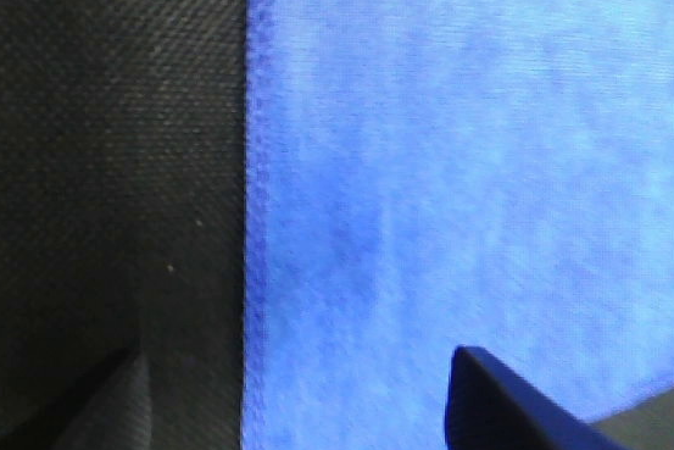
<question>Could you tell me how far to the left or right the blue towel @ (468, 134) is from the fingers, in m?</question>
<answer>0.046 meters to the right</answer>
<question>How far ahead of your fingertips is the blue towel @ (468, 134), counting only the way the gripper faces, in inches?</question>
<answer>about 2.2 inches</answer>
